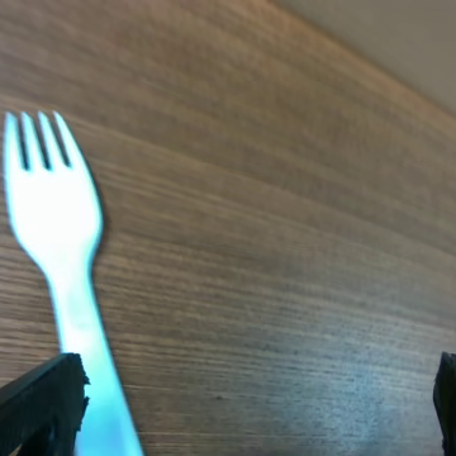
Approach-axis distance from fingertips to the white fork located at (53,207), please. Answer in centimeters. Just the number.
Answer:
6.1
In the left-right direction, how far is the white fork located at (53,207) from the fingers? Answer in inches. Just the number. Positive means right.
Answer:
-2.8
